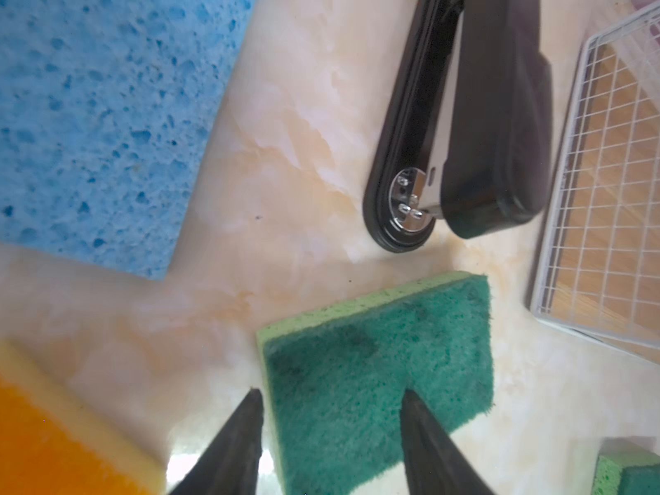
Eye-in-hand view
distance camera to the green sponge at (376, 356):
11.8 centimeters
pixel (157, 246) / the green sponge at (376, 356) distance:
9.2 centimeters
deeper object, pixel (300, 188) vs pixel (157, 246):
pixel (300, 188)
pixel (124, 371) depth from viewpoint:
9.8 centimeters
